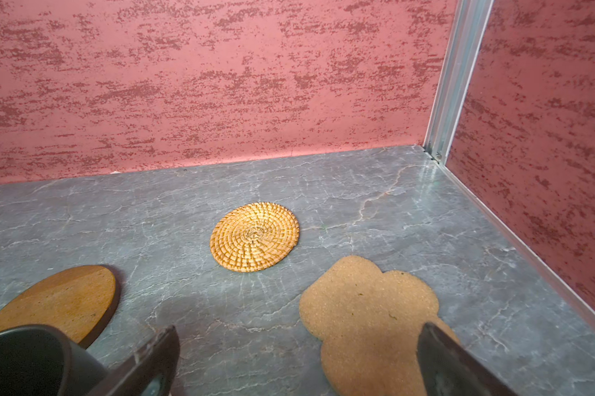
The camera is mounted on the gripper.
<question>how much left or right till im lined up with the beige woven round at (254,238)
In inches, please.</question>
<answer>1.9 in to the left or so.</answer>
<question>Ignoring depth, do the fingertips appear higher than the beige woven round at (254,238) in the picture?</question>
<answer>No.</answer>
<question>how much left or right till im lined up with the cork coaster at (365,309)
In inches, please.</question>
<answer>2.4 in to the right or so.</answer>
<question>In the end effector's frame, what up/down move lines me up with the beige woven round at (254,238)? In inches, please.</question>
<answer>Move the gripper 3.0 in down.</answer>
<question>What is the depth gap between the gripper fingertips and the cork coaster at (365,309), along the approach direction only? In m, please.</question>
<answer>Looks like 0.090 m.</answer>
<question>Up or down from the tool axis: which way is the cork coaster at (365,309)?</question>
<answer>Shift down.</answer>
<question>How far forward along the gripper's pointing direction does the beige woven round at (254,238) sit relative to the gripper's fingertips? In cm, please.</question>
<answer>Around 17.7 cm to go.</answer>
